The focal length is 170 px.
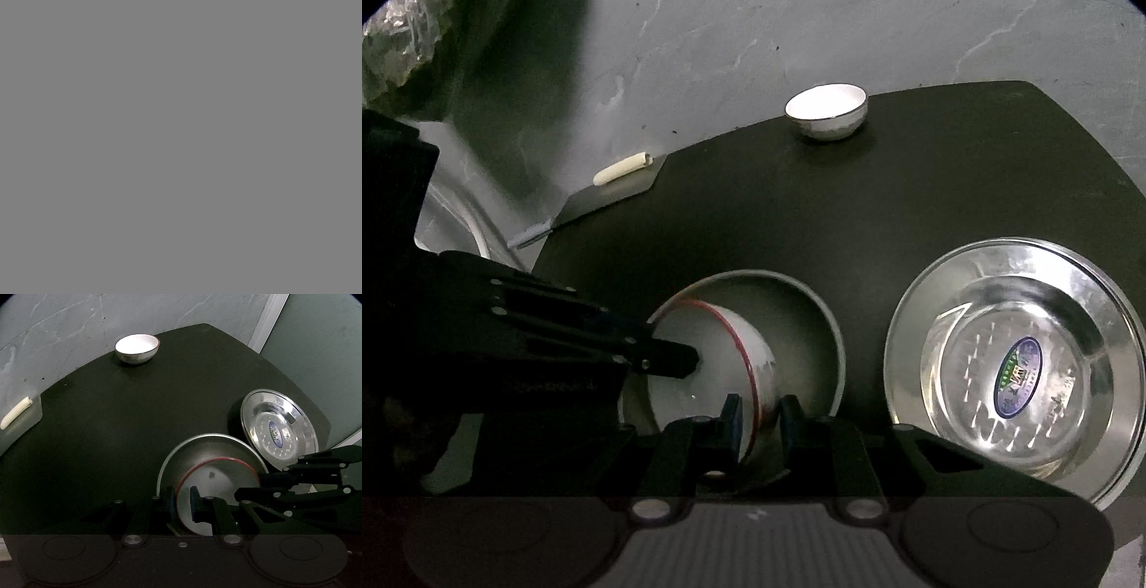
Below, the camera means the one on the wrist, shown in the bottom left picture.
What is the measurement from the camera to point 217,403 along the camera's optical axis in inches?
10.05

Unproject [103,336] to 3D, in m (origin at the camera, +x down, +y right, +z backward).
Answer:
(-0.238, -0.165, -0.267)

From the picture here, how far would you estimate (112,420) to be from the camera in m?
0.216

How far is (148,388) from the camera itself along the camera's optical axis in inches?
9.89

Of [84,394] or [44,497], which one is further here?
[84,394]

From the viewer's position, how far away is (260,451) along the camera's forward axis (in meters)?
0.194

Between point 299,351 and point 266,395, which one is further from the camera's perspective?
point 299,351

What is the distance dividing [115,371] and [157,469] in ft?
0.646

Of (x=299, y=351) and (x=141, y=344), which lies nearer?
(x=141, y=344)

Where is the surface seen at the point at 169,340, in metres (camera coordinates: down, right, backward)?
(-0.254, -0.031, -0.333)

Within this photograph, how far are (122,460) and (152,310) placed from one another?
1.146ft

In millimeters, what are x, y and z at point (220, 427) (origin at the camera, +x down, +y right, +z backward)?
(-32, 55, -235)

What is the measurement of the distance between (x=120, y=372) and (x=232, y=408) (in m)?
0.202

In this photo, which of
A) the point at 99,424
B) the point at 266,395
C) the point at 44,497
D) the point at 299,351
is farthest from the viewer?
the point at 299,351

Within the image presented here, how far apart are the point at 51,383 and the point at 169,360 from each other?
0.250 meters

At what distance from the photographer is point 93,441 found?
0.198 metres

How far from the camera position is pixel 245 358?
0.343 m

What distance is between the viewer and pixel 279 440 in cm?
22.4

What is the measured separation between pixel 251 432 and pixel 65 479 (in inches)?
9.63

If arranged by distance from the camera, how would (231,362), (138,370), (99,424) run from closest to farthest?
(99,424) → (138,370) → (231,362)

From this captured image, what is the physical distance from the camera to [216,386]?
0.904ft

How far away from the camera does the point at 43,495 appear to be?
0.503 ft

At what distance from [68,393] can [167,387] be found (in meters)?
0.173
